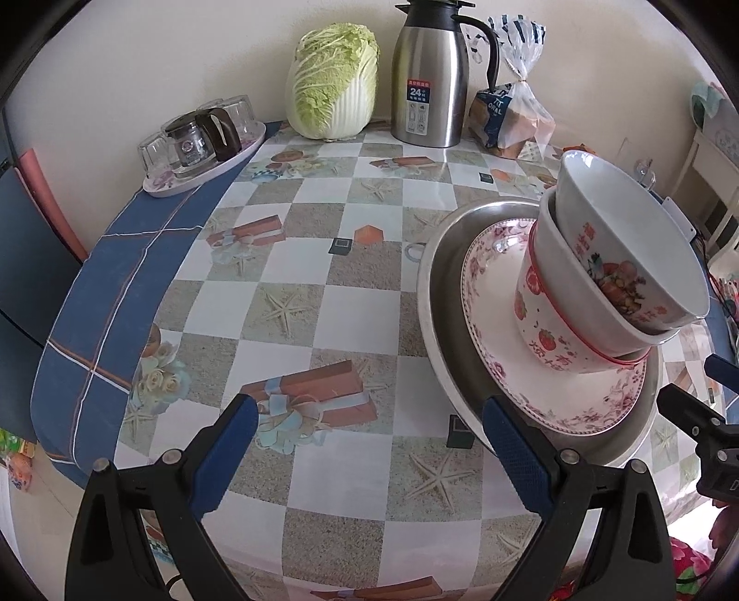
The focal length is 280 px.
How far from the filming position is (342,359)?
21.2cm

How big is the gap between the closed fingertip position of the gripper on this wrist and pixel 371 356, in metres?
0.083

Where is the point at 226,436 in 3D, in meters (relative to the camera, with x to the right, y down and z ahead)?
(-0.048, 0.040, 0.080)

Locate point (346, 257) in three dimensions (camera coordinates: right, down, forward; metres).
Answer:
(-0.021, -0.057, 0.266)

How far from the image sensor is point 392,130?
16.49 inches

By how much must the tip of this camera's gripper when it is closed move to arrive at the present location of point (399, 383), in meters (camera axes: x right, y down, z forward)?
(0.023, 0.013, 0.071)

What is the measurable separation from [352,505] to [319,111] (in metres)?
0.472

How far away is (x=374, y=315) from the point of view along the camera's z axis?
0.232 m

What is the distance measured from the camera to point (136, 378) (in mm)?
201

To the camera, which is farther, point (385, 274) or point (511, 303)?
point (385, 274)

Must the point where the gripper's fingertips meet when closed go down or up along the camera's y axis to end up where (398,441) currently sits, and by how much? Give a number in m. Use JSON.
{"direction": "down", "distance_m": 0.050}

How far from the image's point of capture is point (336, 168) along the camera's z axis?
0.358m

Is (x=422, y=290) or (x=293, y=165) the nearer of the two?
(x=422, y=290)

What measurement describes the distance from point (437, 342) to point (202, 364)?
0.625 feet

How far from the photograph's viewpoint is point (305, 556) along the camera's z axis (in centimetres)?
13.5

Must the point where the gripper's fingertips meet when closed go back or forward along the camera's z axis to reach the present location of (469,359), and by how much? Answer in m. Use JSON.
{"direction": "forward", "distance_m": 0.023}

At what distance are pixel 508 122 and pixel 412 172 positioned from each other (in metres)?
0.188

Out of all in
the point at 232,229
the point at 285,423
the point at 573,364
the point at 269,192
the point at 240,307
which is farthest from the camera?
the point at 269,192

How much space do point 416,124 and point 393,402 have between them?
41.3 cm

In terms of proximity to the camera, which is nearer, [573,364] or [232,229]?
[573,364]

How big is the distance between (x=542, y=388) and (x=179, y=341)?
30.3 centimetres

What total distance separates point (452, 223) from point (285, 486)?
0.222m

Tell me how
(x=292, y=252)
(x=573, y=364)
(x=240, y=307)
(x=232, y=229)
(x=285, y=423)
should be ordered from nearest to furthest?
(x=573, y=364) < (x=285, y=423) < (x=240, y=307) < (x=292, y=252) < (x=232, y=229)

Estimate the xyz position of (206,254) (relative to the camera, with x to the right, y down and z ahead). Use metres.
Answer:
(-0.182, -0.071, 0.276)

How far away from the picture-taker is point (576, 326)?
11.2 centimetres

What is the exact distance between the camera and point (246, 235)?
0.289m

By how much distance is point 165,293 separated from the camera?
251 mm
